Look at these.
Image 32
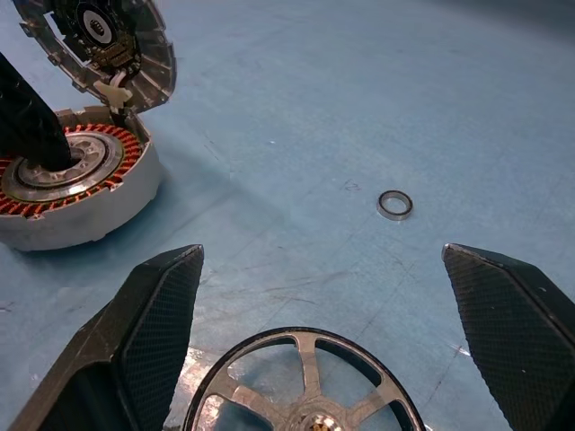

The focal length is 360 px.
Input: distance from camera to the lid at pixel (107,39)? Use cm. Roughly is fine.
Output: 16 cm
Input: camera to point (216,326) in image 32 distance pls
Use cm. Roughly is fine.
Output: 16 cm
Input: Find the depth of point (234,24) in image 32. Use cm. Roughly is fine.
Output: 35 cm
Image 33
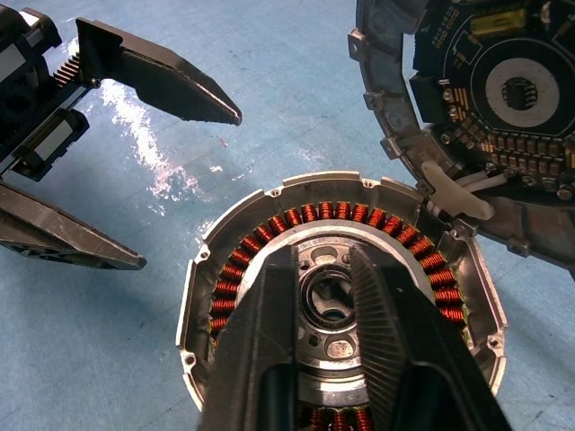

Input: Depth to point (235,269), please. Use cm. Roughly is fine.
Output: 12 cm
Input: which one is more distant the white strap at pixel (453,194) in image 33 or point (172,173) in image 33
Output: point (172,173) in image 33
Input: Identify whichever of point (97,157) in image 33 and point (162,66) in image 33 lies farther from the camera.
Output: point (97,157) in image 33
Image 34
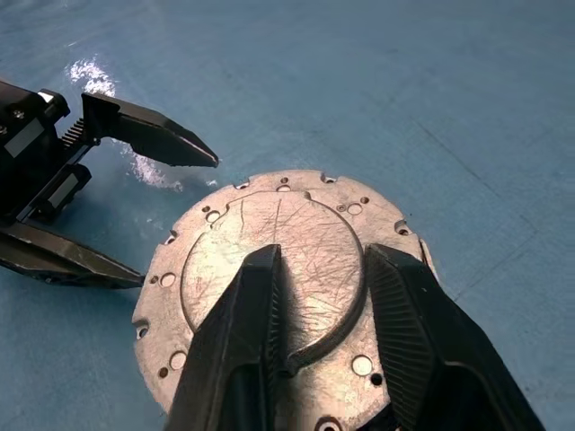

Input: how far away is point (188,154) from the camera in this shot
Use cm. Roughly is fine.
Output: 18 cm
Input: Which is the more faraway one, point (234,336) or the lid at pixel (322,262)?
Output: the lid at pixel (322,262)
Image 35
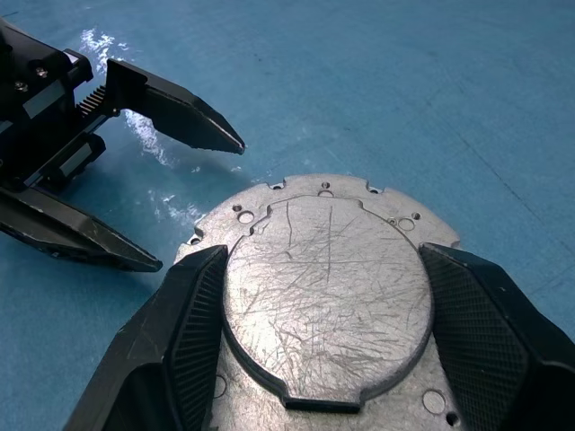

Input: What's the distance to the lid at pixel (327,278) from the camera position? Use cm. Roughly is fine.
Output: 9 cm
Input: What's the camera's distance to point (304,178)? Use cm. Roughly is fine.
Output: 12 cm
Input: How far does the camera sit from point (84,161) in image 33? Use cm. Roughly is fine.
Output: 21 cm
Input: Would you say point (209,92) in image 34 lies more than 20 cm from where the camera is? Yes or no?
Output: yes
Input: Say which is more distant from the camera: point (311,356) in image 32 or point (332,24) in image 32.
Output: point (332,24) in image 32
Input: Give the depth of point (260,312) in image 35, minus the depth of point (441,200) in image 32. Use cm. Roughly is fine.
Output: -12 cm
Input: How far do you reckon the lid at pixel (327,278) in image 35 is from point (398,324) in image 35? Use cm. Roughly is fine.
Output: 2 cm
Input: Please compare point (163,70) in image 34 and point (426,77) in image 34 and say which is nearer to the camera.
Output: point (426,77) in image 34
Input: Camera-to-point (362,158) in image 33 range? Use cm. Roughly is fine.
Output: 19 cm
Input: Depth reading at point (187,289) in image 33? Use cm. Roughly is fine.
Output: 11 cm
